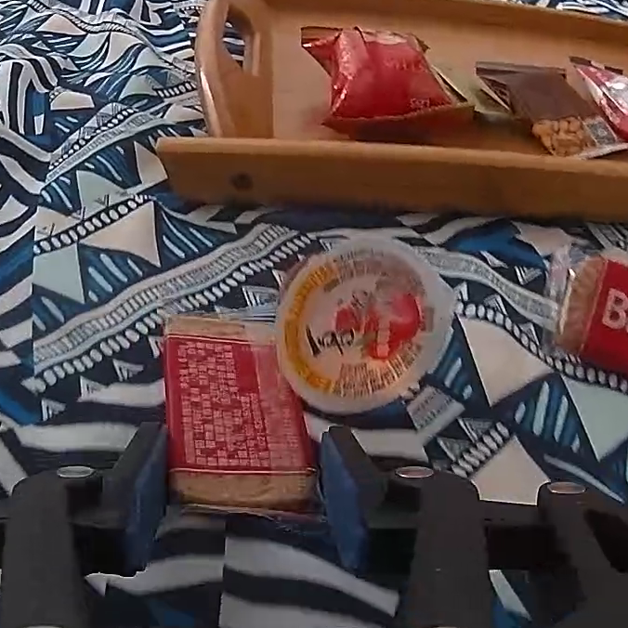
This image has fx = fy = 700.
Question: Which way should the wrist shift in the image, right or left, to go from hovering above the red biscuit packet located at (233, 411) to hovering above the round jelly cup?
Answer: right

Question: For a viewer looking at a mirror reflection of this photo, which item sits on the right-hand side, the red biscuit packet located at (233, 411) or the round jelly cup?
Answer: the red biscuit packet

